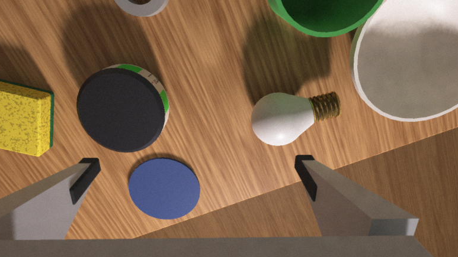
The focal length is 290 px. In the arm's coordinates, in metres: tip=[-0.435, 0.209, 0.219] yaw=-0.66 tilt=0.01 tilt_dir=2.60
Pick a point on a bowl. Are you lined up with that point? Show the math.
Bowl: pixel (411, 58)
Where the gripper would land: (207, 92)
Offset right in the picture ≈ 0.199 m
Offset up in the picture ≈ 0.030 m
Picture right, in the arm's axes = (cos(yaw), sin(yaw)) = (cos(-0.66), sin(-0.66)) = (0.790, -0.613)
Picture up, in the arm's axes = (-sin(yaw), cos(yaw)) = (0.613, 0.790)
Move = offset right · picture right + offset up · picture up = 0.199 · (0.790, -0.613) + 0.030 · (0.613, 0.790) = (0.176, -0.098) m
Target = tip + move = (-0.435, 0.209) + (0.176, -0.098) = (-0.259, 0.111) m
Distance to move = √(0.176² + (-0.098)²) = 0.201 m
Lined up (within 0.02 m)? 0.201 ≥ 0.02, so no
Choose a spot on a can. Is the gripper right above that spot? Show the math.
Can: pixel (122, 107)
Where the gripper would land: (207, 92)
Offset right in the picture ≈ -0.079 m
Offset up in the picture ≈ -0.006 m
Picture right, in the arm's axes = (cos(yaw), sin(yaw)) = (cos(-0.66), sin(-0.66)) = (0.790, -0.613)
Picture up, in the arm's axes = (-sin(yaw), cos(yaw)) = (0.613, 0.790)
Move = offset right · picture right + offset up · picture up = -0.079 · (0.790, -0.613) + (-0.006) · (0.613, 0.790) = (-0.066, 0.044) m
Target = tip + move = (-0.435, 0.209) + (-0.066, 0.044) = (-0.501, 0.253) m
Distance to move = √((-0.066)² + 0.044²) = 0.079 m
Lined up (within 0.02 m)? 0.079 ≥ 0.02, so no
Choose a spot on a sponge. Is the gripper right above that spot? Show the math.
Sponge: pixel (7, 114)
Where the gripper would land: (207, 92)
Offset right in the picture ≈ -0.196 m
Offset up in the picture ≈ -0.013 m
Picture right, in the arm's axes = (cos(yaw), sin(yaw)) = (cos(-0.66), sin(-0.66)) = (0.790, -0.613)
Picture up, in the arm's axes = (-sin(yaw), cos(yaw)) = (0.613, 0.790)
Move = offset right · picture right + offset up · picture up = -0.196 · (0.790, -0.613) + (-0.013) · (0.613, 0.790) = (-0.163, 0.110) m
Target = tip + move = (-0.435, 0.209) + (-0.163, 0.110) = (-0.598, 0.319) m
Distance to move = √((-0.163)² + 0.110²) = 0.197 m
Lined up (within 0.02 m)? 0.197 ≥ 0.02, so no
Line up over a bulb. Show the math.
Bulb: pixel (291, 115)
Where the gripper would land: (207, 92)
Offset right in the picture ≈ 0.076 m
Offset up in the picture ≈ -0.011 m
Picture right, in the arm's axes = (cos(yaw), sin(yaw)) = (cos(-0.66), sin(-0.66)) = (0.790, -0.613)
Picture up, in the arm's axes = (-sin(yaw), cos(yaw)) = (0.613, 0.790)
Move = offset right · picture right + offset up · picture up = 0.076 · (0.790, -0.613) + (-0.011) · (0.613, 0.790) = (0.053, -0.055) m
Target = tip + move = (-0.435, 0.209) + (0.053, -0.055) = (-0.382, 0.154) m
Distance to move = √(0.053² + (-0.055)²) = 0.076 m
Already lined up (within 0.02 m)? 0.076 ≥ 0.02, so no
